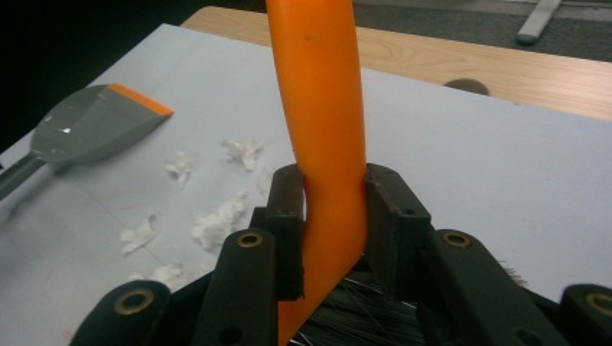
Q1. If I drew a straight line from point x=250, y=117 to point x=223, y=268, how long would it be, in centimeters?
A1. 32.9 cm

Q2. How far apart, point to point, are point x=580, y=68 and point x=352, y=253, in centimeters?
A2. 35.6 cm

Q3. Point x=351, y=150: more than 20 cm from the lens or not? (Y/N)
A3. N

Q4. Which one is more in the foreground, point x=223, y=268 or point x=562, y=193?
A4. point x=223, y=268

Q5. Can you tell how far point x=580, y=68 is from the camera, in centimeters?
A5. 30.7 cm

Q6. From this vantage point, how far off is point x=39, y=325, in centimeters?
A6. 29.1 cm

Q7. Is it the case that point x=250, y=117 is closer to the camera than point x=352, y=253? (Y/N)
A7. N

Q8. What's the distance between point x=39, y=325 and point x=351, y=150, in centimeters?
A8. 36.1 cm

